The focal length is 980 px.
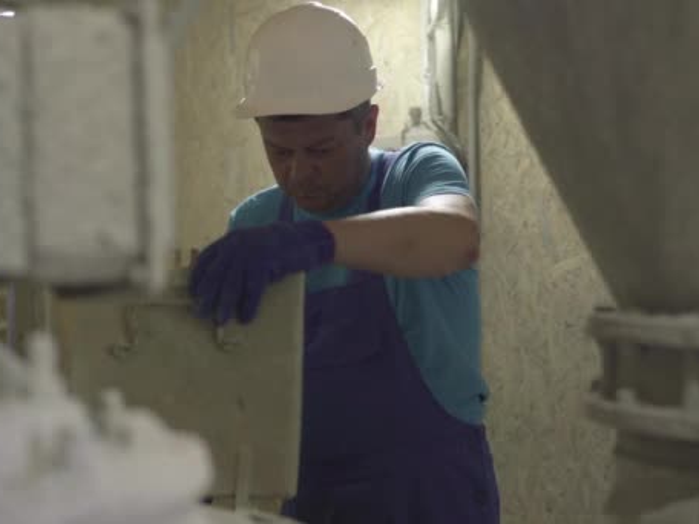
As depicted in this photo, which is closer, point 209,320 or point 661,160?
point 661,160

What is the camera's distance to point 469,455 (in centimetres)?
172

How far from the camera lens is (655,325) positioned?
3.53ft

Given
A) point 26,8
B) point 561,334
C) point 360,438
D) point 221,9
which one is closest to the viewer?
point 26,8

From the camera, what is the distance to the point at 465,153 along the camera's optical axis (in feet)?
9.08

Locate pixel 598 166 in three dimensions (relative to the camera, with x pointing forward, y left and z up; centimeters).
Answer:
(116, -30, 11)

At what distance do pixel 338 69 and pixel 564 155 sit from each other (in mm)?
665

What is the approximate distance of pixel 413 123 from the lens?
2.84 m

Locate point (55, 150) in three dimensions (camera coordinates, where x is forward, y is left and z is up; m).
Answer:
(0.63, 0.19, 0.07)

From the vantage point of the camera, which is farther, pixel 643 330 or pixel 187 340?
pixel 187 340

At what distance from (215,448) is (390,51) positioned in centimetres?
180

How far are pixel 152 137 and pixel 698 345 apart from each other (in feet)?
2.20

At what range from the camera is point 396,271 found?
1484mm

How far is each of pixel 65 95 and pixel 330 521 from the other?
1.19 m

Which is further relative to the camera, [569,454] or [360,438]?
[569,454]

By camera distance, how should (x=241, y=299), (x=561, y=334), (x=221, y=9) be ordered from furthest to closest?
(x=221, y=9), (x=561, y=334), (x=241, y=299)

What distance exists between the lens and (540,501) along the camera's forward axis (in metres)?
2.65

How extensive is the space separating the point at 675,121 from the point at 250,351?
0.65m

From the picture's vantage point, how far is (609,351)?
3.87ft

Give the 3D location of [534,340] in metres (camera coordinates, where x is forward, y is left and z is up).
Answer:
(2.63, -0.50, -0.21)

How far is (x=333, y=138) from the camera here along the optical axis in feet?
5.76

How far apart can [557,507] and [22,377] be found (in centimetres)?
219

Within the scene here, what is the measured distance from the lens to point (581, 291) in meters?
2.48
